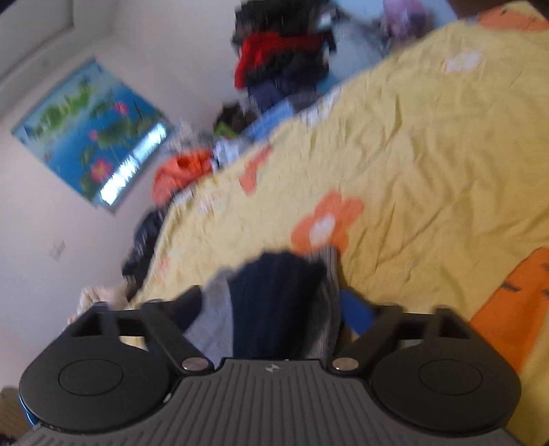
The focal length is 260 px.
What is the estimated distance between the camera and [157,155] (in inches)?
91.96

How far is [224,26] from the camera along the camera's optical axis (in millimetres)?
1775

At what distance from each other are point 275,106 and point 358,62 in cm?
60.1

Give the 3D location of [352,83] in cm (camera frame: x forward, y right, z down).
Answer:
(40.2, 15.0, -27.1)

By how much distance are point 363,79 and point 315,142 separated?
0.157 m

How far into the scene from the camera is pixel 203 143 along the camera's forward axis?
7.533ft

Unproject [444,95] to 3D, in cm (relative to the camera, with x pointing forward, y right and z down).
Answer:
(20.1, 18.7, -14.5)

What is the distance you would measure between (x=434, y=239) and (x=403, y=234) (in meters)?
0.027

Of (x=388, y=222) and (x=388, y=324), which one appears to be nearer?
(x=388, y=324)

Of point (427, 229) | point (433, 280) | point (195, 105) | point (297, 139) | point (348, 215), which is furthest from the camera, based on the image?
point (195, 105)

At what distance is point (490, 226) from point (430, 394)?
12.7cm

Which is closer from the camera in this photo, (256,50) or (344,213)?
(344,213)

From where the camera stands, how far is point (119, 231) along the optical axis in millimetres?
2019

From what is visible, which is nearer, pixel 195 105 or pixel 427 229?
pixel 427 229

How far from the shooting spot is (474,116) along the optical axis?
0.157 m

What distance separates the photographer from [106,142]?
2.024 metres

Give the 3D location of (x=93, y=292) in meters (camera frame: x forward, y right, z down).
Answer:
(0.894, -0.778, 0.274)

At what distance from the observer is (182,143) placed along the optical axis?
2201 millimetres

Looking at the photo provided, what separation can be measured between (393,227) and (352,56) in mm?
1557

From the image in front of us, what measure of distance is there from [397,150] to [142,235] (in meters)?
1.155

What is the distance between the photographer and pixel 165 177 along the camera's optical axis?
1108mm

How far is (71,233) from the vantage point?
68.73 inches

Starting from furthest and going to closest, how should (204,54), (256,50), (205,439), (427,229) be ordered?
1. (204,54)
2. (256,50)
3. (427,229)
4. (205,439)
